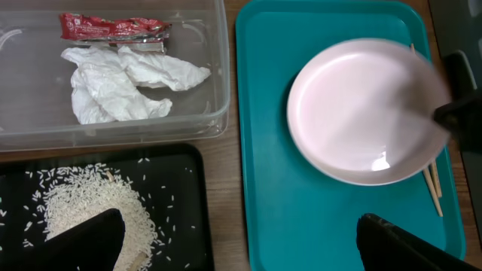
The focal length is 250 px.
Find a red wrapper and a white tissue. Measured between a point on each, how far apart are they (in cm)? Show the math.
Red wrapper: at (134, 30), depth ≈ 30.4 cm
White tissue: at (154, 70), depth ≈ 29.8 cm
Offset in the image plane ≈ 5.9 cm
Depth offset = 30.4 − 29.8 = 0.6 cm
Distance = √(offset in the image plane² + depth offset²) = √(5.9² + 0.6²) = 5.9 cm
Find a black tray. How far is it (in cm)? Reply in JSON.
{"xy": [173, 170], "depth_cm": 32.3}
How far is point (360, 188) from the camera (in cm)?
34.7
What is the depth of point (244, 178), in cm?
32.1
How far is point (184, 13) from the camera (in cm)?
35.7
